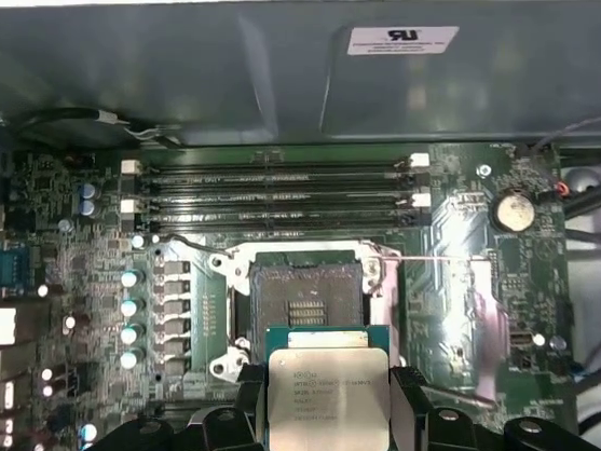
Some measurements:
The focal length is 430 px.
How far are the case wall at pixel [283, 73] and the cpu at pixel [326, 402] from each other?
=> 11.2 cm.
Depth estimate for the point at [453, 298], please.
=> 23.0 cm.
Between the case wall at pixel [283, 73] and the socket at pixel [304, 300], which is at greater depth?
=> The socket.
